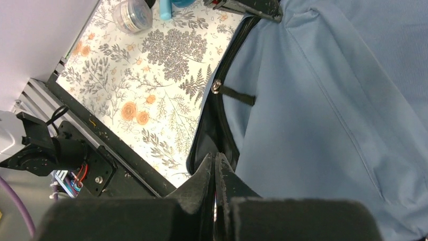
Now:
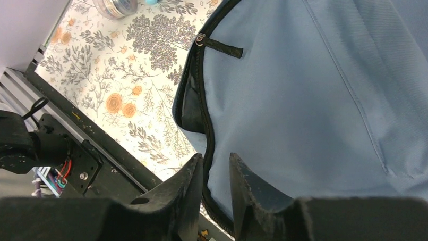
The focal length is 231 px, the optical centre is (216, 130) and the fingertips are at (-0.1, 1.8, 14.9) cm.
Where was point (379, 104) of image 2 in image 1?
[371, 135]
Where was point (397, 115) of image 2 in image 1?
[387, 146]
